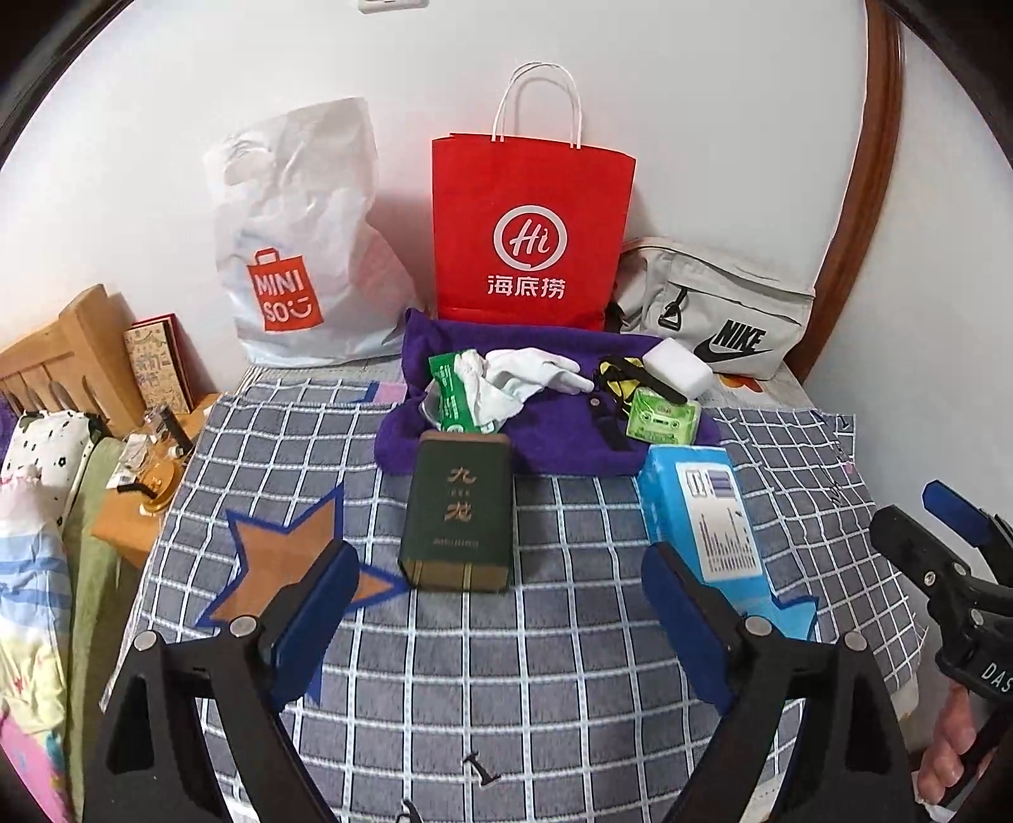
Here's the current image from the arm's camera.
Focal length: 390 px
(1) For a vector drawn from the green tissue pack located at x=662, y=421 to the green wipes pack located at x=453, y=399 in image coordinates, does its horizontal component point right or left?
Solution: Left
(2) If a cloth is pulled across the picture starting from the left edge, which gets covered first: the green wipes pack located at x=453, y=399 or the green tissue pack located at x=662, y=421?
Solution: The green wipes pack
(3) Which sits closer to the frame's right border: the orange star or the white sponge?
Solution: The white sponge
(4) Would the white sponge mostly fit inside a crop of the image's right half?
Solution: Yes
